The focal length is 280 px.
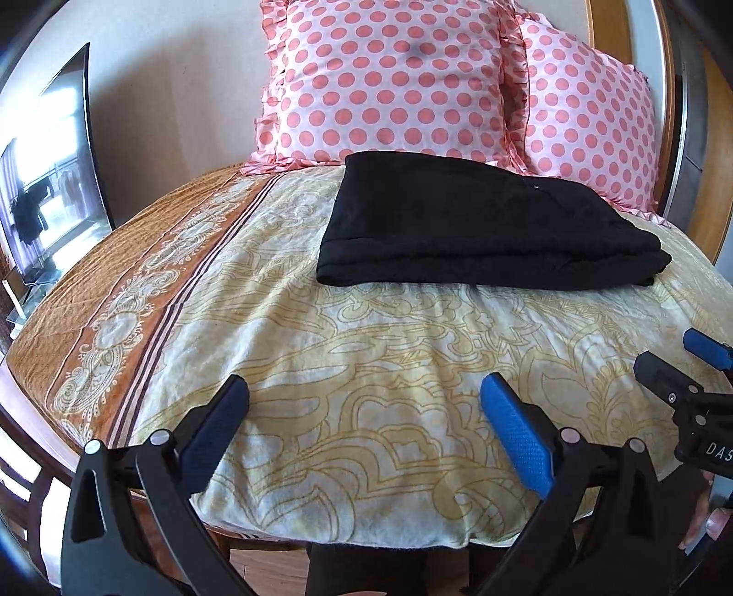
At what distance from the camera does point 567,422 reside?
3.67 inches

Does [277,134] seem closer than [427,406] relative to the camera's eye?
No

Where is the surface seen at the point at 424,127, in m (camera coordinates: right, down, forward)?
(0.095, -0.276, 0.384)

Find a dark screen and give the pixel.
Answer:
(51, 165)

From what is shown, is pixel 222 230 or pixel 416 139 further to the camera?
pixel 416 139

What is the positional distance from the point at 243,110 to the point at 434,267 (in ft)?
1.986

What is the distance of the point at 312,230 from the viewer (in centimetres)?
23.6

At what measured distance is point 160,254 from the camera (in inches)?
8.52

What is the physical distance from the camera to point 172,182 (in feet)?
1.915

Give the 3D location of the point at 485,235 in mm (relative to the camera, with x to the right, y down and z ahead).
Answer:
(75, -40, 162)

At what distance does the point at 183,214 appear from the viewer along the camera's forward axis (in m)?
0.300

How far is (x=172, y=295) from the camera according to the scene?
0.542 feet

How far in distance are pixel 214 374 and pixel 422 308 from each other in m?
0.115

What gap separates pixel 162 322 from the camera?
14.3 cm

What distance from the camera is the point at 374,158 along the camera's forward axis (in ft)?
0.869

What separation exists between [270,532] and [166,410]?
72 mm

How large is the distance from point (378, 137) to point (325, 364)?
15.77 inches

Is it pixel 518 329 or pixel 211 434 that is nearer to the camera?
pixel 211 434
